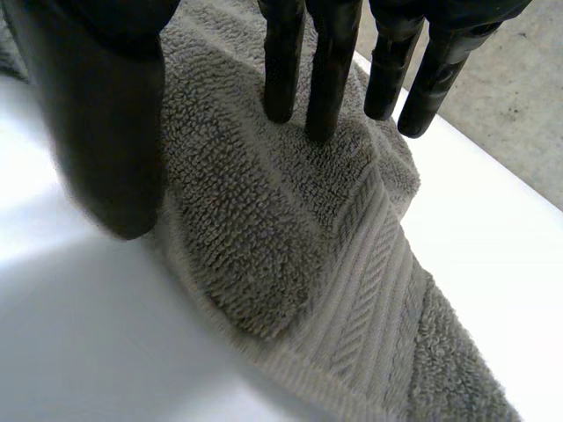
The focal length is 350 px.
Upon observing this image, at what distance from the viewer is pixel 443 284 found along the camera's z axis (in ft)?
1.103

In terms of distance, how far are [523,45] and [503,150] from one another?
16.9 centimetres

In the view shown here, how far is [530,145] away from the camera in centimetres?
57.7

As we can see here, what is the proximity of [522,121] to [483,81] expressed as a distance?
9.5cm

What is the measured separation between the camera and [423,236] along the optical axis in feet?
1.213

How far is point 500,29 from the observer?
0.563 m

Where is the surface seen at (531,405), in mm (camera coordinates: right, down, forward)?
(209, 164, 284)

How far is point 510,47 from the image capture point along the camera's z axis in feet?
1.841

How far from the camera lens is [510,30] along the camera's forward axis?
55.6cm

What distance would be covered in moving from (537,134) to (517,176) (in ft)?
0.239

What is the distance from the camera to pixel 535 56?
1.792 ft

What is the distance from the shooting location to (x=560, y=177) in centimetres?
56.4

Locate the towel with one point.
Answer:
(264, 229)

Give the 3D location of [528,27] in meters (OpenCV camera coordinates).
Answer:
(0.395, -0.286, 0.543)

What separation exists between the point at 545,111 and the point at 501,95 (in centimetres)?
6.9
